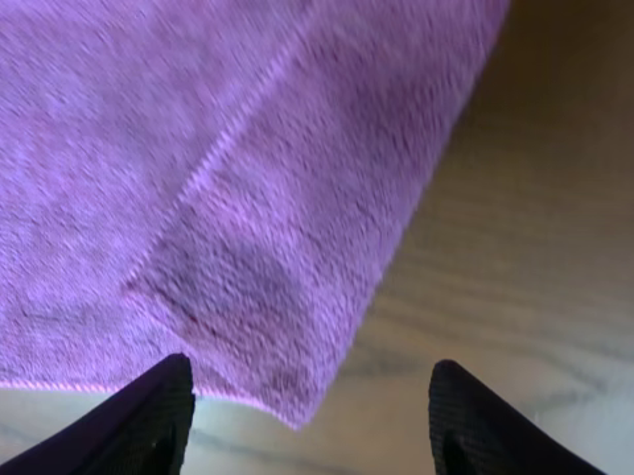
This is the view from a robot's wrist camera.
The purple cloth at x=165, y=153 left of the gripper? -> yes
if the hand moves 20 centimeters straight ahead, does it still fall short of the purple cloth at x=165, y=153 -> no
